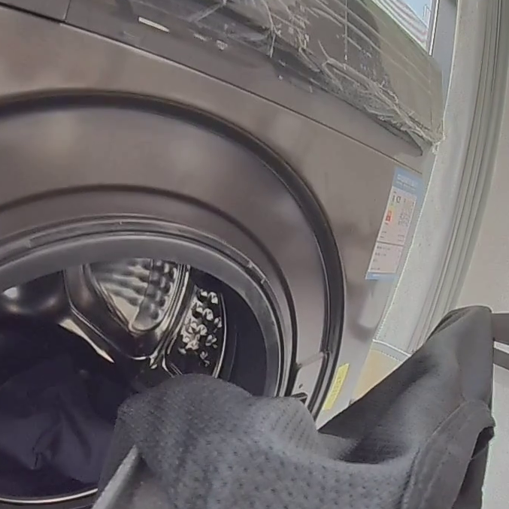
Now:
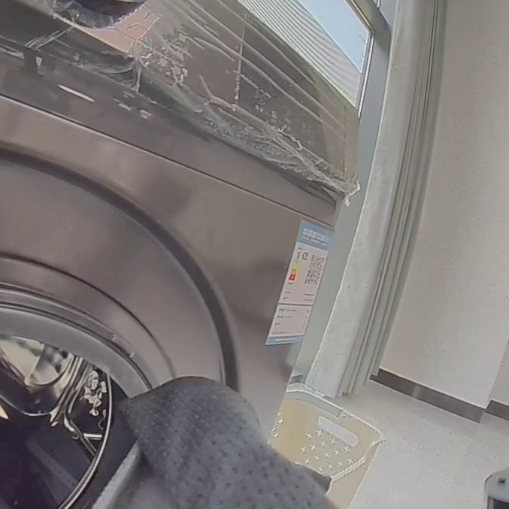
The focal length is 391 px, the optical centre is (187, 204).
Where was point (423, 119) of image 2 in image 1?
[493, 72]
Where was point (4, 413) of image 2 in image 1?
[109, 357]
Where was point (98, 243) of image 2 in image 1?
[238, 184]
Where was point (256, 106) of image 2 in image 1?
[360, 65]
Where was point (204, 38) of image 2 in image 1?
[318, 8]
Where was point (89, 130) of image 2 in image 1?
[236, 88]
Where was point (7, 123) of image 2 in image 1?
[175, 84]
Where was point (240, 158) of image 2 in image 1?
[348, 110]
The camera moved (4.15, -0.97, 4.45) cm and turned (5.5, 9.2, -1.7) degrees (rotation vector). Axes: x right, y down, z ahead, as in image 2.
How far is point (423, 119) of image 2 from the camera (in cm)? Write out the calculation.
Match in image 1: (493, 72)
Lens distortion: too large to triangulate
Estimated depth ~ 197.5 cm
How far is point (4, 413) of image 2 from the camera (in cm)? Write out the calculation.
Match in image 1: (109, 357)
Lens distortion: too large to triangulate
Estimated depth ~ 47.2 cm
